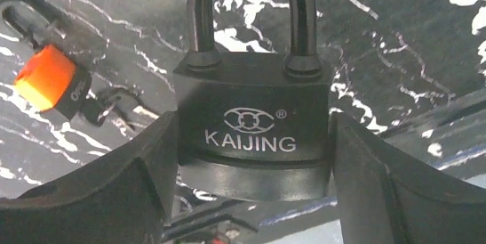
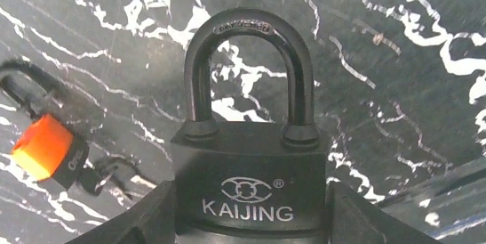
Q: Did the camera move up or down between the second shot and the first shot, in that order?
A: Down.
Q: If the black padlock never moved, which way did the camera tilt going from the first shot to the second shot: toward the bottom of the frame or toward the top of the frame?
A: Toward the top of the frame.
